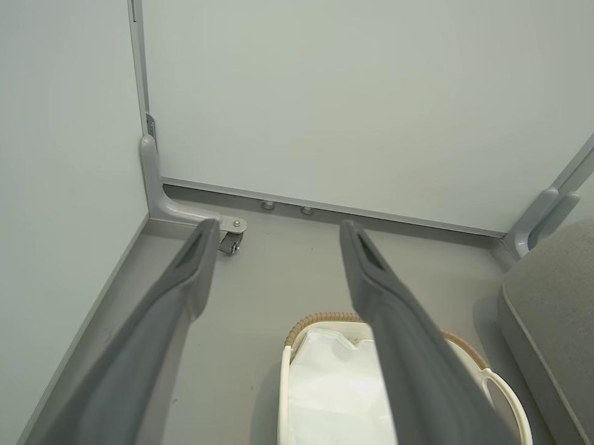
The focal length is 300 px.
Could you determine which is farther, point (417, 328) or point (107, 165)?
point (107, 165)

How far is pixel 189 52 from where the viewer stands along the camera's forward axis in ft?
1.763

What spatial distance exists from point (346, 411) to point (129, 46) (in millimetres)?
629

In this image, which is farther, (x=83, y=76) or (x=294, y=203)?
(x=294, y=203)

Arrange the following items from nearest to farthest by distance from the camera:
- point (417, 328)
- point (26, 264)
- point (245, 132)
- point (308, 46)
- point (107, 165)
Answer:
point (417, 328) < point (26, 264) < point (107, 165) < point (308, 46) < point (245, 132)

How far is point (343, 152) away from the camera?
2.264 ft

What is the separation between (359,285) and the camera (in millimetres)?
89

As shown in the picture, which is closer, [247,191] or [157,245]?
[157,245]

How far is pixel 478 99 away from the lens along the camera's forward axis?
622 mm

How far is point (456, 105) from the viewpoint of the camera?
0.628m

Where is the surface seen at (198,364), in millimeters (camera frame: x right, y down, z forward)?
(-167, 243, 503)

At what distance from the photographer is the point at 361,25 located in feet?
1.721

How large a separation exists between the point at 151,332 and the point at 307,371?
44.5 centimetres

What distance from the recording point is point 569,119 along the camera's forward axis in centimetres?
65.6

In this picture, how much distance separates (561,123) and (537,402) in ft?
1.839

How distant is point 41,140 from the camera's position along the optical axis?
27.3cm

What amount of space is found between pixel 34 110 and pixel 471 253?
0.994 metres

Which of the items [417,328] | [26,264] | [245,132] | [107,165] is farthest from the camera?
[245,132]

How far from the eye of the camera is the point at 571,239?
0.531m

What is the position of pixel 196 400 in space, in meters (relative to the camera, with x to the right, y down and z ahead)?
(-0.158, 0.282, 0.465)

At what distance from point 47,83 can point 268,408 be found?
526 mm

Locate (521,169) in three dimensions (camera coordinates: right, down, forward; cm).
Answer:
(52.9, -12.6, 73.5)

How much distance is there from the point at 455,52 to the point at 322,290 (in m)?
0.536
